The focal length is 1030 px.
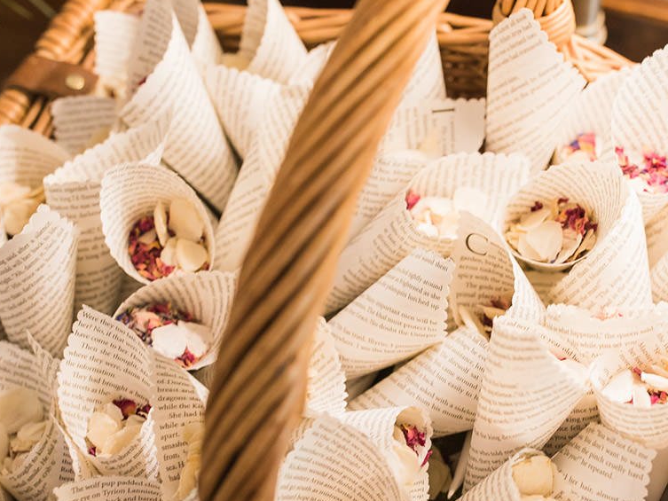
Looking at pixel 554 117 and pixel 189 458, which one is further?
pixel 554 117

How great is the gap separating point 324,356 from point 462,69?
266mm

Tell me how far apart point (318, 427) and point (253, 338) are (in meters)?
0.12

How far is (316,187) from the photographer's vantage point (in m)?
0.36

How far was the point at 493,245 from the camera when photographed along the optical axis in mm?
541

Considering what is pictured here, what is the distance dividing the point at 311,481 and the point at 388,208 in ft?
0.55

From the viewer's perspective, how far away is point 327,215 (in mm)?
357

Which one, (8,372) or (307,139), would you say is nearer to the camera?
(307,139)

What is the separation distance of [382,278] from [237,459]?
182mm

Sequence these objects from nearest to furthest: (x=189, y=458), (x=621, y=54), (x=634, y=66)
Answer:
(x=189, y=458) < (x=634, y=66) < (x=621, y=54)

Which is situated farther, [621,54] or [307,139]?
[621,54]

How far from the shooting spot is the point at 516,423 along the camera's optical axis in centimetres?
48

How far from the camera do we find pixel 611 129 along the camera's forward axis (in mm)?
606

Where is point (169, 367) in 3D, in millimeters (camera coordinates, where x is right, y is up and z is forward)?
(-79, -57, 509)

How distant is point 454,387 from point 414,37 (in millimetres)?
210

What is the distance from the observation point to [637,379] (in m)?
0.50

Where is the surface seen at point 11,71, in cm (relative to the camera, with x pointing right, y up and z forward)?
(-27, 15, 92)

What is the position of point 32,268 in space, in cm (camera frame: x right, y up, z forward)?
(-16, -1, 56)

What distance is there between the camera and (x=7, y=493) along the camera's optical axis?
0.55 meters

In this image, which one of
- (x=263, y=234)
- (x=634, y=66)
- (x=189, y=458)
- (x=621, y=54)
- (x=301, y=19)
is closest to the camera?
(x=263, y=234)

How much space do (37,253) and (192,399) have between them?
12 centimetres

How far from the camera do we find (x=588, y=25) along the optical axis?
0.72m

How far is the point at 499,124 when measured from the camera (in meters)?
0.62
